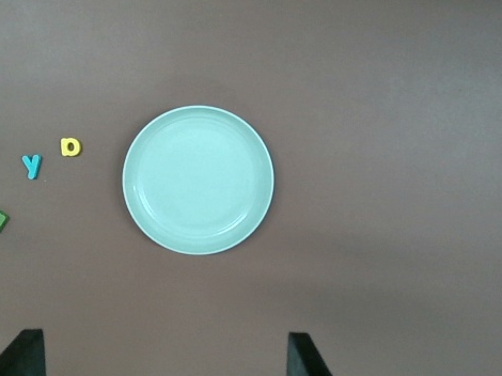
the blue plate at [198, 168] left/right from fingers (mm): 16 right
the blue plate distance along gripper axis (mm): 403
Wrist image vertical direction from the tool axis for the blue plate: up
